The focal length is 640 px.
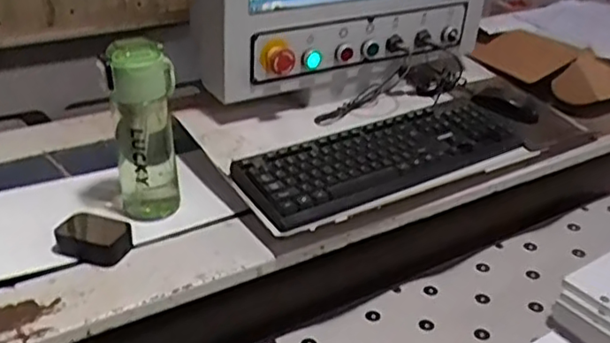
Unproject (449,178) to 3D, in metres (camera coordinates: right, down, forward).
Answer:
(0.199, 0.009, 0.886)

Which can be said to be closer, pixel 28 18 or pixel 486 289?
pixel 486 289

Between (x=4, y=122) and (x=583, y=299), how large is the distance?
117.4 cm

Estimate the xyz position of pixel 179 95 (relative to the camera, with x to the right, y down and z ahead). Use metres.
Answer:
(-0.191, -0.116, 0.983)

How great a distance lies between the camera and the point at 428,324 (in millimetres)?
846

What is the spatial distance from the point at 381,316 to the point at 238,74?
1.279 feet

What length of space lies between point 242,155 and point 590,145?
53.4 centimetres

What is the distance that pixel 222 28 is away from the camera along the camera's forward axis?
0.877 meters

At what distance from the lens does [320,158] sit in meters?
0.866

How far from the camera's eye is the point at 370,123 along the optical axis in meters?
0.964

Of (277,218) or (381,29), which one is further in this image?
(381,29)

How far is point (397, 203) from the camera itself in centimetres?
84.8

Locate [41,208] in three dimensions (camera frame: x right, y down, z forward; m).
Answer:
(-0.354, 0.049, 0.865)

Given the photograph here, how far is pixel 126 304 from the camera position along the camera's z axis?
70.6cm

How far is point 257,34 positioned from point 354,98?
0.827ft

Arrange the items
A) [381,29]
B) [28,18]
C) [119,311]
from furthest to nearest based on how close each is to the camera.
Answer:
[28,18]
[381,29]
[119,311]

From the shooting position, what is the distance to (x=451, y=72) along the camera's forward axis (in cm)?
109.6

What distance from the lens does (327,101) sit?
1066 millimetres

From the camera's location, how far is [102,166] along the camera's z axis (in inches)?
37.64

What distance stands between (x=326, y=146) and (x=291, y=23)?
0.177 metres

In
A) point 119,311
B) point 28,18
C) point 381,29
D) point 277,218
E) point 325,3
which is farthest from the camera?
point 28,18

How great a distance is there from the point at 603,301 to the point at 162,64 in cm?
59.7

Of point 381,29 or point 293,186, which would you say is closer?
point 293,186
